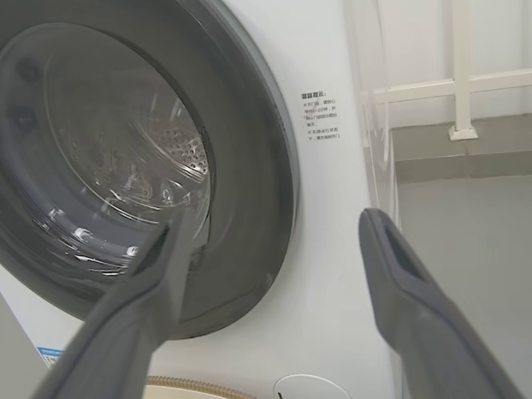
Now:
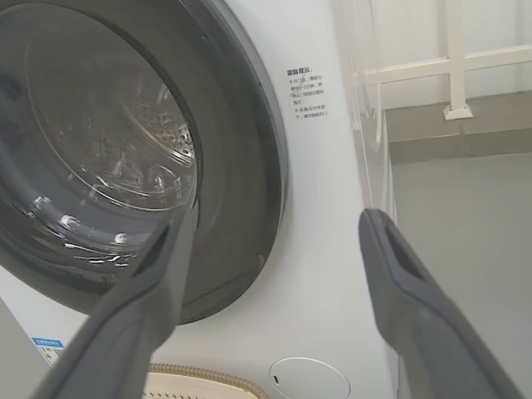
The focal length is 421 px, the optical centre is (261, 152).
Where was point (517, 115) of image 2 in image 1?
[522, 137]
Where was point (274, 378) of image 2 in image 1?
[279, 395]
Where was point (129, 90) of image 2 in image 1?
[145, 106]
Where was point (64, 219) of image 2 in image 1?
[78, 232]
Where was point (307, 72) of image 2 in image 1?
[321, 96]
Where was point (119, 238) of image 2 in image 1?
[131, 251]
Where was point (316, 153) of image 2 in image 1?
[327, 172]
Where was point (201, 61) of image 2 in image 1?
[218, 81]
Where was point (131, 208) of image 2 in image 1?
[142, 221]
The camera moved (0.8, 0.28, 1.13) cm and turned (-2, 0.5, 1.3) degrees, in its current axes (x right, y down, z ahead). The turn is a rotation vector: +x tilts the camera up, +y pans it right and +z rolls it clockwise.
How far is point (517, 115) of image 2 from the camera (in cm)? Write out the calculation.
In image 1: (522, 137)
Lens distortion: small
Corrected for the turn = (522, 137) rotated by (2, -0.5, -1.3) degrees = (517, 117)
Parallax in y = 117 - 115 = 2 px, too small to triangulate
Depth by eye ~ 102.3 cm
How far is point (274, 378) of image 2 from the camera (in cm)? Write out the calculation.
In image 1: (279, 395)
Lens distortion: small
Corrected for the turn = (279, 395) rotated by (2, -0.5, -1.3) degrees = (280, 375)
Parallax in x = 280 - 274 = 6 px, too small to triangulate
Depth by eye ~ 54.8 cm
